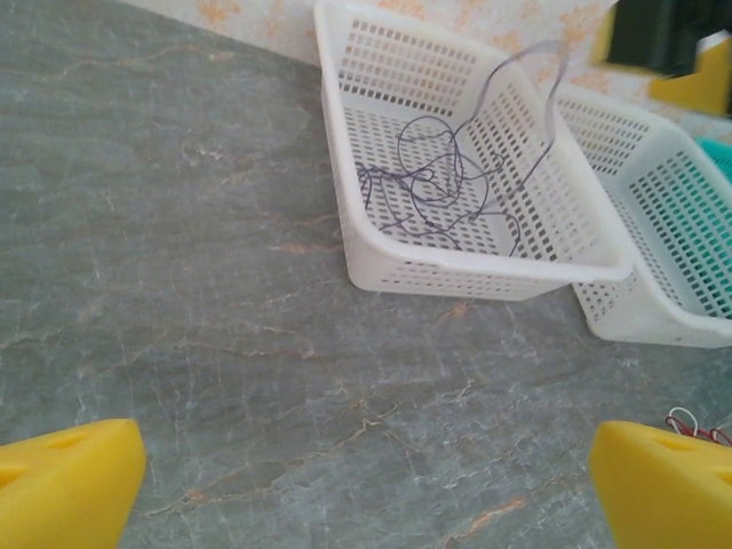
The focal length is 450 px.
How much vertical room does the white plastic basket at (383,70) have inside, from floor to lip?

~10 centimeters.

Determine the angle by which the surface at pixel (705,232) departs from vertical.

~12°.

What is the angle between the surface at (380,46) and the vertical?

~13°.

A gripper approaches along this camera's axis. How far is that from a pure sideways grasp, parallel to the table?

~49°.

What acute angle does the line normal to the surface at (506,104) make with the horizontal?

~13°.

